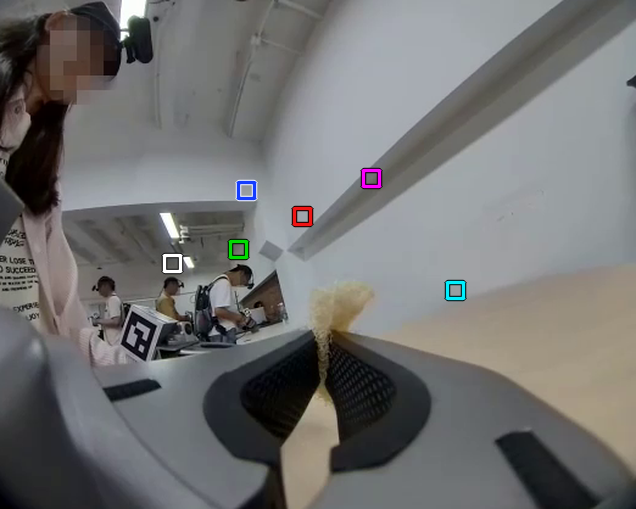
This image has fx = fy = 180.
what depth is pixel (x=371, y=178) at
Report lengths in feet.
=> About 2.8ft
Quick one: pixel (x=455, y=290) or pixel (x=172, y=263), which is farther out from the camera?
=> Pixel (x=172, y=263)
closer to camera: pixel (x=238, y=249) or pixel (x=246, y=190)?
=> Pixel (x=246, y=190)
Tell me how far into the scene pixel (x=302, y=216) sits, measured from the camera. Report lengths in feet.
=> About 4.4ft
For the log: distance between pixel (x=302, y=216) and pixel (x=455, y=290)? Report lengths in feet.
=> About 3.5ft
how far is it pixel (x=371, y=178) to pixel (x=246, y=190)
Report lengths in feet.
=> About 4.6ft
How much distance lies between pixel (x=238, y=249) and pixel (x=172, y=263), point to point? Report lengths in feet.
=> About 8.9ft
